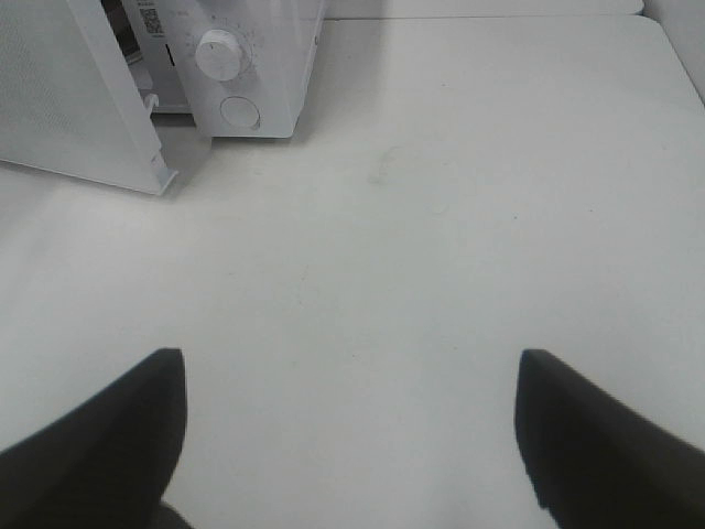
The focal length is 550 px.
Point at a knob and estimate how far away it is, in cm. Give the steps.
Position in the image: (218, 52)
Opposite edges: (210, 77), (230, 33)
Span in the image = sqrt((230 - 210)^2 + (77 - 33)^2) = 48 px
Actual span: about 4.0 cm
Distance from the camera = focal length * actual span / span in the image = 550 * 4.0 / 48 = 45.8 cm
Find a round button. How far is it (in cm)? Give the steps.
Position in the image: (238, 110)
Opposite edges: (221, 112), (259, 112)
Span in the image = 259 - 221 = 38 px
Actual span: about 3.5 cm
Distance from the camera = focal length * actual span / span in the image = 550 * 3.5 / 38 = 50.7 cm
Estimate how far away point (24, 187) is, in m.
0.526
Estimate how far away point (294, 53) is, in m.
0.510
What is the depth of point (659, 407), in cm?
35.5
